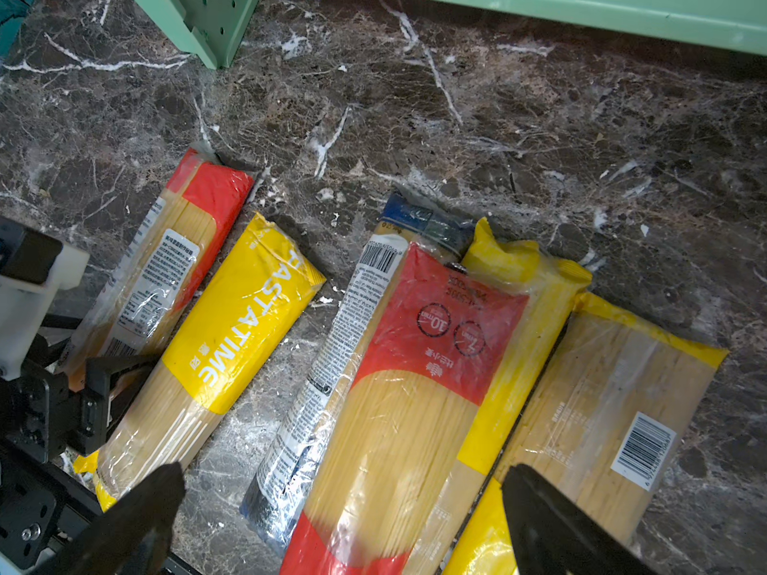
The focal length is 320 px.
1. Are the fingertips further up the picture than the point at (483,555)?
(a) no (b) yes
b
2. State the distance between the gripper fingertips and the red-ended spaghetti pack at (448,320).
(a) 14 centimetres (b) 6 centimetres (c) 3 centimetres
a
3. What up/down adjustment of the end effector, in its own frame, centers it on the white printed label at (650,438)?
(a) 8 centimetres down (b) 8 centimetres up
a
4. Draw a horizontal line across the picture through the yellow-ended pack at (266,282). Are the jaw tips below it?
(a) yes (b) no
a
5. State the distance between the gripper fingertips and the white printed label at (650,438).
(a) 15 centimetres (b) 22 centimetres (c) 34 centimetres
b
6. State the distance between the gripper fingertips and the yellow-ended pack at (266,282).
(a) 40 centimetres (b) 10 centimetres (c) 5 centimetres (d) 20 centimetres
d
